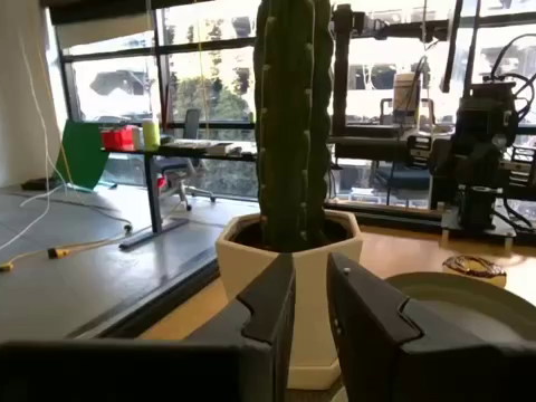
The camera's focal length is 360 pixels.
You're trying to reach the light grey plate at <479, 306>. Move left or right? Right.
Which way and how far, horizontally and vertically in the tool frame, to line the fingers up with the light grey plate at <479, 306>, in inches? Right: 9.2 in; down: 8.4 in.
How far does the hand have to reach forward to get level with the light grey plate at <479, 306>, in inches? 10.9 in.
